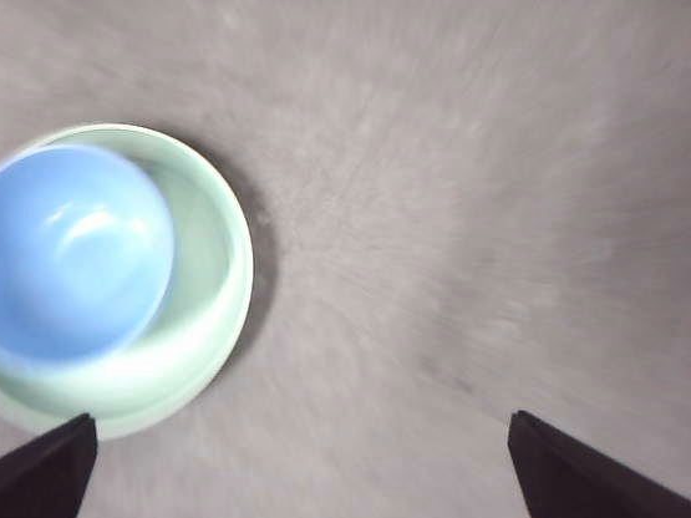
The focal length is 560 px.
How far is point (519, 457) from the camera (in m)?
0.117
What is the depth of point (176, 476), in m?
0.348
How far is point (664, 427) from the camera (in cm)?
33.0
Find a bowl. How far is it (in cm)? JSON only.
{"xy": [61, 244], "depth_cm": 36.5}
